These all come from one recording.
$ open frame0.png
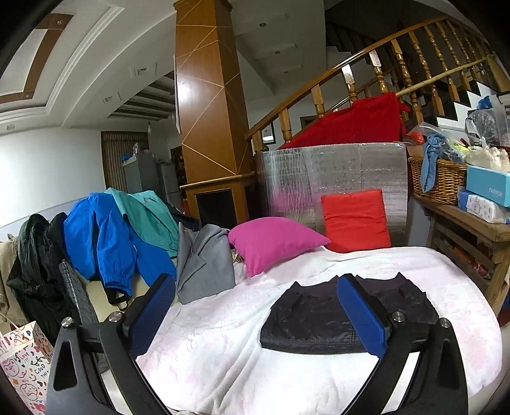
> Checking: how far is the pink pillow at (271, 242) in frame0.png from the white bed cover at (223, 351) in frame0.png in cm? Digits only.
48.0
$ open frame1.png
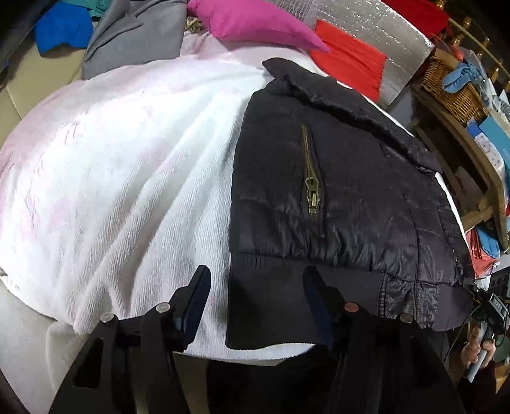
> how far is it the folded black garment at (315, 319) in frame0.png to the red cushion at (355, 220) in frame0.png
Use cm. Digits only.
75.6
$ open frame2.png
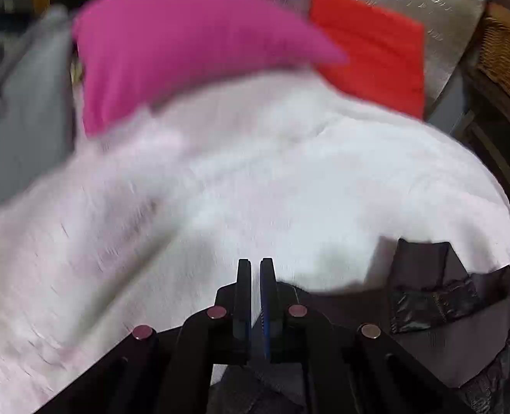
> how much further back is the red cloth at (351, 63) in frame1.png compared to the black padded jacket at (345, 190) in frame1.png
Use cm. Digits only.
47.6
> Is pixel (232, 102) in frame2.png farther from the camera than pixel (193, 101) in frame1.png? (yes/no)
Yes.
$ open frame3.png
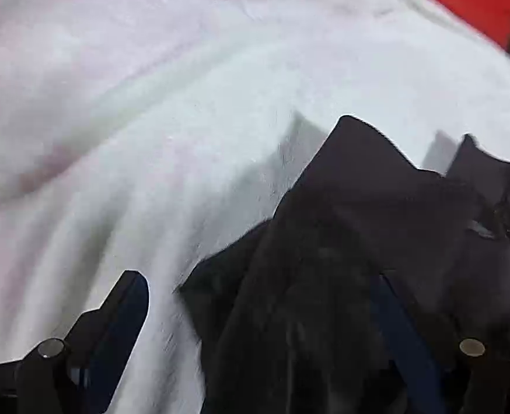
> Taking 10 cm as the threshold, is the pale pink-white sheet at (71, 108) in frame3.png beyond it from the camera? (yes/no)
Yes.
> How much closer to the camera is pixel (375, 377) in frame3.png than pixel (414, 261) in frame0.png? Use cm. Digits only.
52.5
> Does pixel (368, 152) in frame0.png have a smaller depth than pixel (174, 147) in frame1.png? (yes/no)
No.
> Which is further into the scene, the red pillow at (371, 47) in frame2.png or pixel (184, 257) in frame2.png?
red pillow at (371, 47) in frame2.png
